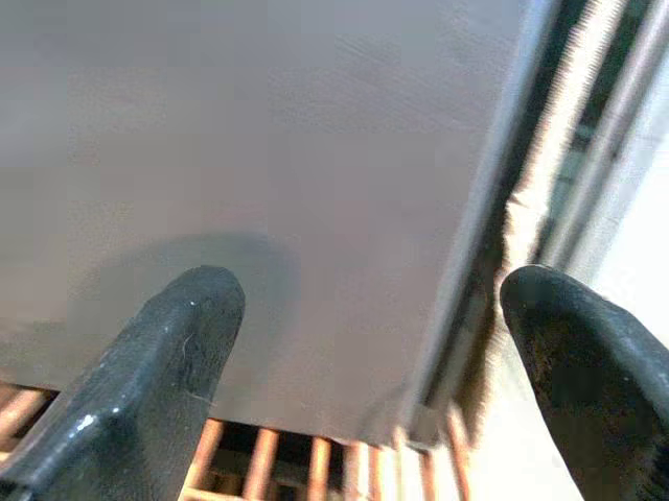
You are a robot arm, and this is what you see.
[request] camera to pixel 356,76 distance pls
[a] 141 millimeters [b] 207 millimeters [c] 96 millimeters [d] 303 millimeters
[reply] b
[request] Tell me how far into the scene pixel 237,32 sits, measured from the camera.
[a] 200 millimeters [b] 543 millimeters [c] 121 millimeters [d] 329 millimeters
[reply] a
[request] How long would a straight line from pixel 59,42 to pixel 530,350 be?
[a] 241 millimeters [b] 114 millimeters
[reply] a
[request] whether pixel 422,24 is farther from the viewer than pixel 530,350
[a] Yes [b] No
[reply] a
